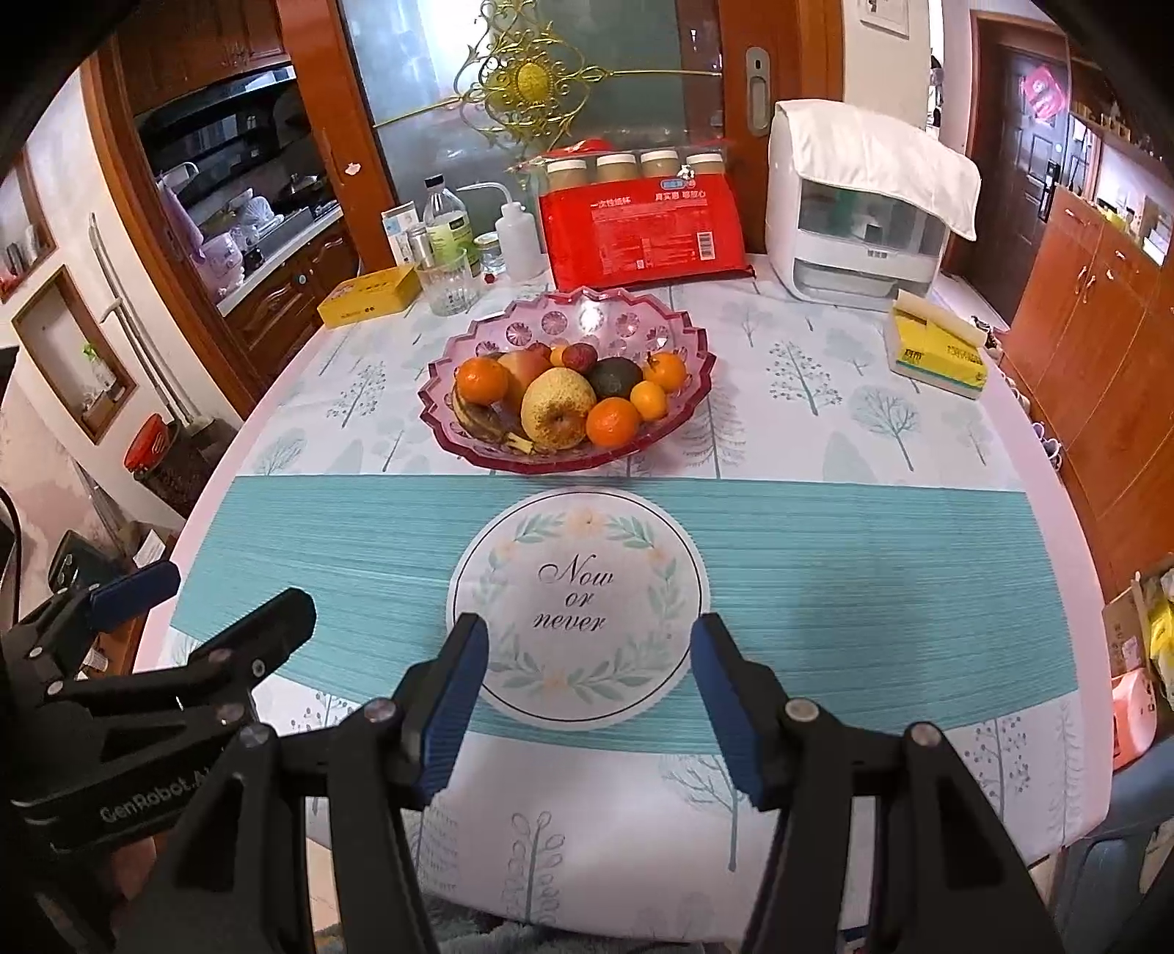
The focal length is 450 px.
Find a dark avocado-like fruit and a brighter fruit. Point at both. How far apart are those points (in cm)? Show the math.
Dark avocado-like fruit: at (613, 376), depth ≈ 39.5 cm
Brighter fruit: at (556, 405), depth ≈ 36.5 cm
Offset across the image ≈ 6.0 cm
Depth offset = 39.5 − 36.5 = 3.0 cm
Straight-line distance = √(offset across the image² + depth offset²) = √(6.0² + 3.0²) = 6.7 cm
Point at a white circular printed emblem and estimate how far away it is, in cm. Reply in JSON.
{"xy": [588, 588], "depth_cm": 34.0}
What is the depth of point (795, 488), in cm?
36.9
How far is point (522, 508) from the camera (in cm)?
39.1
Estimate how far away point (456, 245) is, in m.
0.62
